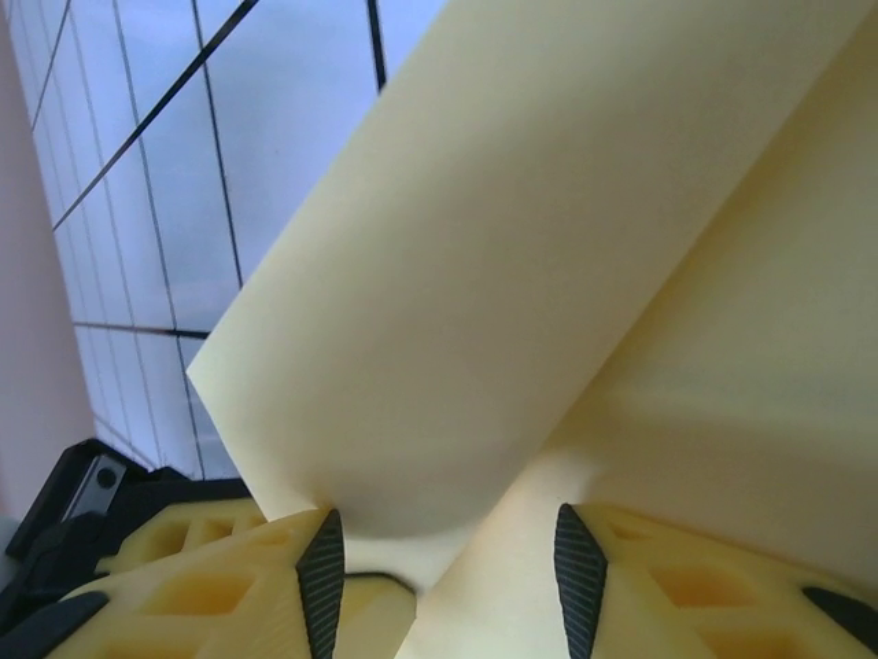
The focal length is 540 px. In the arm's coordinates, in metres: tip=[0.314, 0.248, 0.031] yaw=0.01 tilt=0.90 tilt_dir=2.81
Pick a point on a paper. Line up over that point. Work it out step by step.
Paper: at (528, 179)
Spot straight below the gripper: (465, 528)
Error right in the picture ≈ 0.017 m
Error up in the picture ≈ 0.058 m
Picture right, in the arm's axes = (cos(yaw), sin(yaw)) = (cos(0.01), sin(0.01)) = (1.000, 0.010)
Picture up, in the arm's axes = (-sin(yaw), cos(yaw)) = (-0.010, 1.000)
Move = error right × picture right + error up × picture up = 0.017 × (1.000, 0.010) + 0.058 × (-0.010, 1.000) = (0.016, 0.058) m
Target = tip + move = (0.314, 0.248) + (0.016, 0.058) = (0.330, 0.306) m
Length of the move = √(0.016² + 0.058²) = 0.060 m
Already lined up (within 0.02 m)? 0.060 ≥ 0.02, so no
